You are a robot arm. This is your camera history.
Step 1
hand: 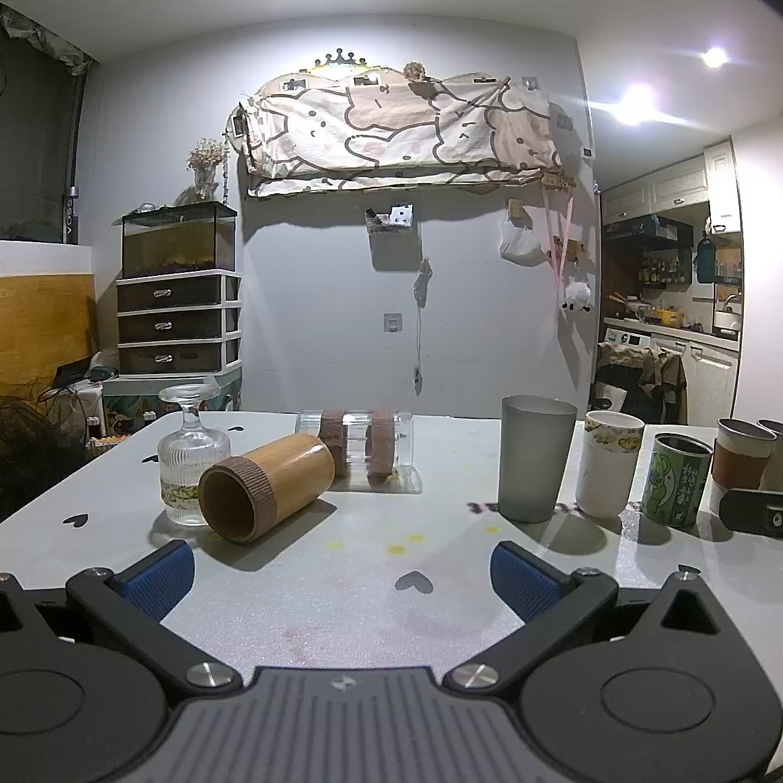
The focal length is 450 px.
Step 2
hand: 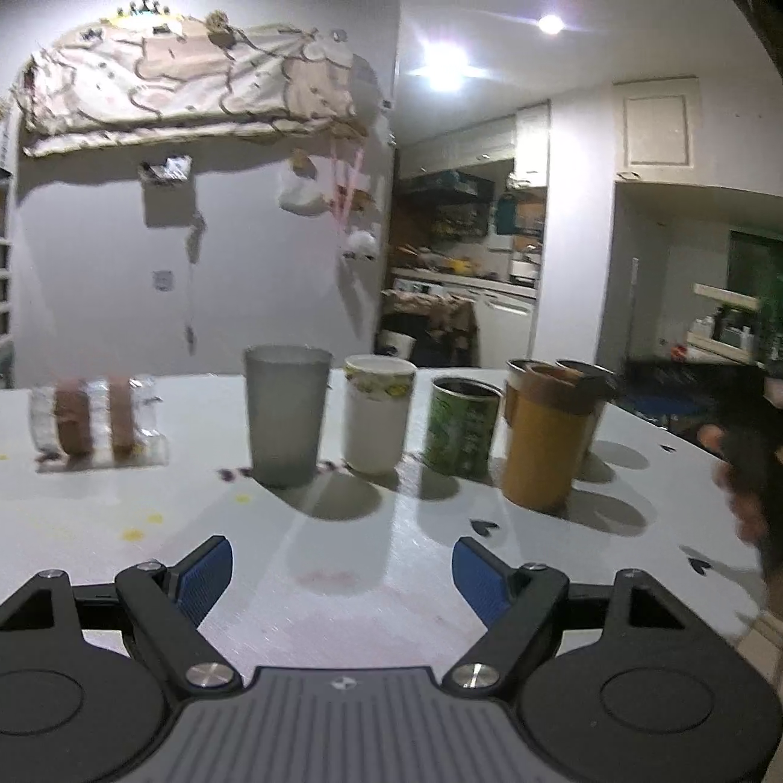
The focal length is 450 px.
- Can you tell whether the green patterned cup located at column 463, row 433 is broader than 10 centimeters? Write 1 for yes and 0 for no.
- 0
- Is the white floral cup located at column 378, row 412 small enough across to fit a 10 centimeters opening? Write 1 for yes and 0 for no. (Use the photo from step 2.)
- 1
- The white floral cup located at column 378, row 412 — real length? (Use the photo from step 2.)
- 11 centimeters or so.
